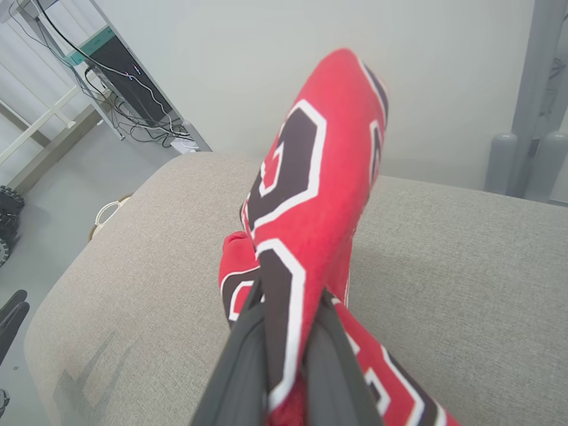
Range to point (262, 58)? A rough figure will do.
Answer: About 64 centimeters
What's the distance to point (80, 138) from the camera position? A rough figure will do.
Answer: About 193 centimeters
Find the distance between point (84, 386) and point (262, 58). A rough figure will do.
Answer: About 66 centimeters
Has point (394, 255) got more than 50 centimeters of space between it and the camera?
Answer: No
